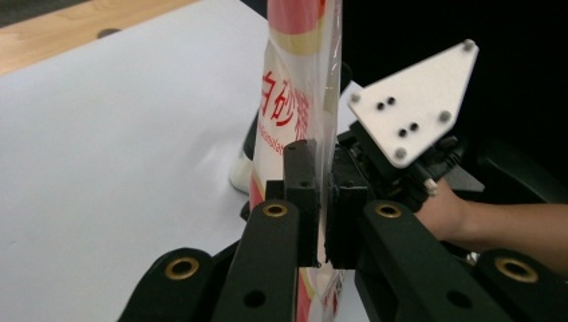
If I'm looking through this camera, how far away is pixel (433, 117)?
158 mm.
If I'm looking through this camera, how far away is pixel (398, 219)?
71 mm.
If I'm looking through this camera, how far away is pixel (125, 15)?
471 mm.
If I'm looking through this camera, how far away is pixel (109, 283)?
249 mm.
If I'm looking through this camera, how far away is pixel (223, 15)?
525 mm.
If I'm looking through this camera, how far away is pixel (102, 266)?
254 mm.
